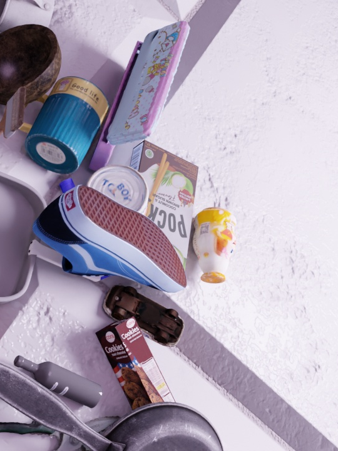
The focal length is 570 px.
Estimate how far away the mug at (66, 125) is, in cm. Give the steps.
Opposite edges: (90, 81), (44, 169)
Real size ≈ 13.3 cm
Size in the image = sqrt((90 - 44)^2 + (169 - 81)^2) = 99 px
Depth = focal length * real size / size in the image = 570 * 13.3 / 99 = 76.6 cm
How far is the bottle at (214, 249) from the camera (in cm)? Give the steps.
Opposite edges: (214, 207), (214, 283)
Real size ≈ 11.3 cm
Size in the image = 283 - 207 = 76 px
Depth = focal length * real size / size in the image = 570 * 11.3 / 76 = 84.8 cm
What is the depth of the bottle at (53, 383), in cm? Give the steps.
Opposite edges: (14, 360), (100, 400)
Real size ≈ 11.3 cm
Size in the image = sqrt((100 - 14)^2 + (400 - 360)^2) = 95 px
Depth = focal length * real size / size in the image = 570 * 11.3 / 95 = 67.8 cm
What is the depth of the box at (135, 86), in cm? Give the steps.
Opposite edges: (165, 26), (104, 166)
Real size ≈ 21.3 cm
Size in the image = sqrt((165 - 104)^2 + (166 - 26)^2) = 153 px
Depth = focal length * real size / size in the image = 570 * 21.3 / 153 = 79.4 cm
